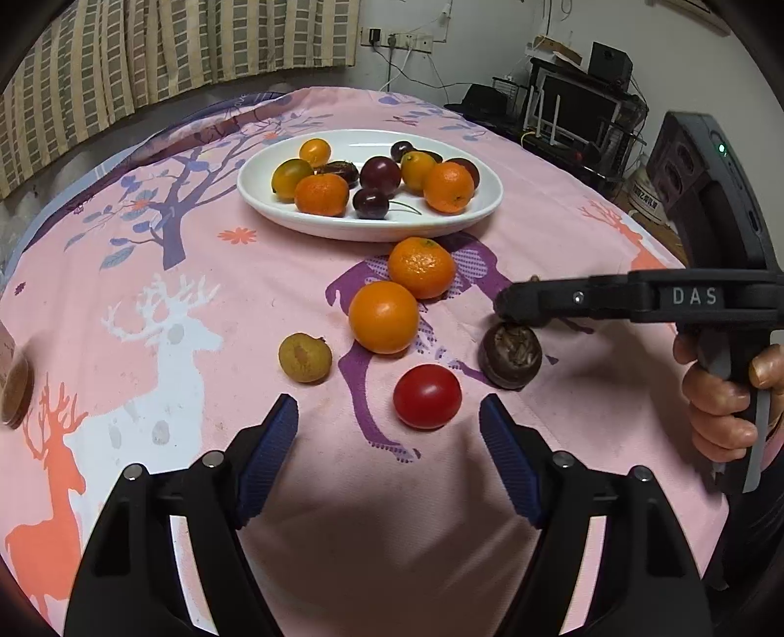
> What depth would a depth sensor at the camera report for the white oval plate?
187 millimetres.
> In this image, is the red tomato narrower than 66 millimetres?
Yes.
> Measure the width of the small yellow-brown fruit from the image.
28 millimetres.
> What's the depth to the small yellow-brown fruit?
138 millimetres.
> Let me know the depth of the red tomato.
125 millimetres.
